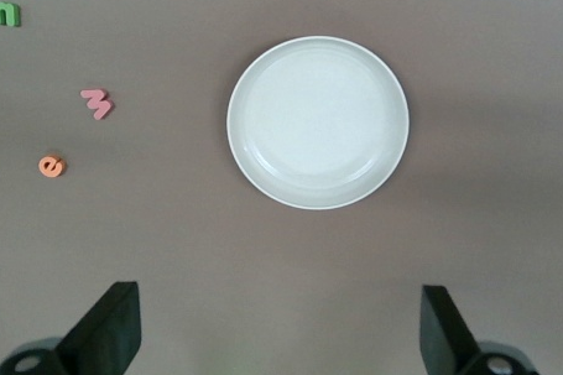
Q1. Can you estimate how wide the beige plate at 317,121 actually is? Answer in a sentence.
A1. The width of the beige plate at 317,121 is 19.9 cm.

